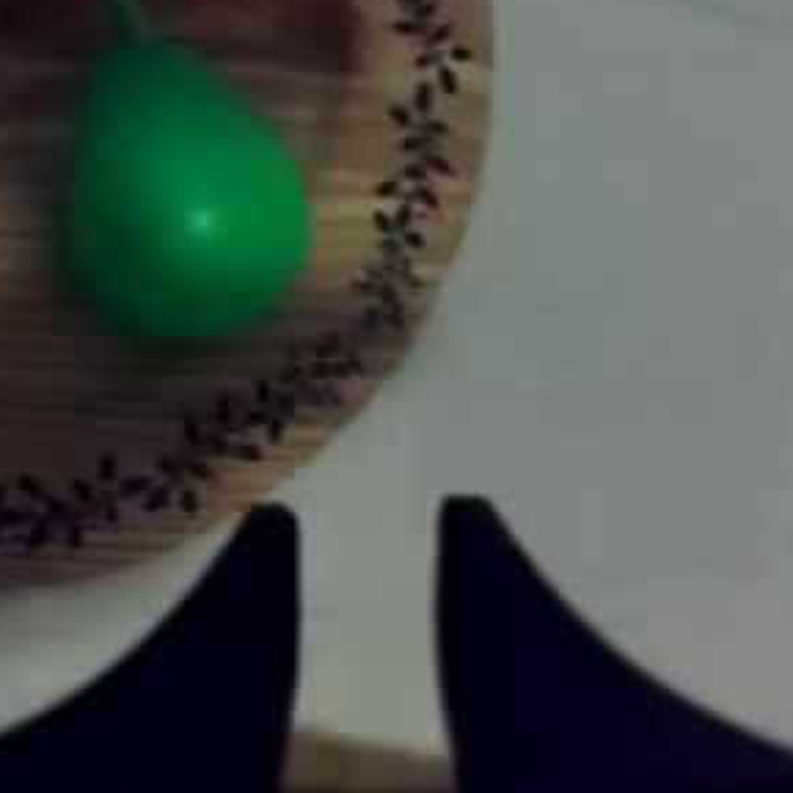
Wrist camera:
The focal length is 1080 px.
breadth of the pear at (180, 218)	0.07 m
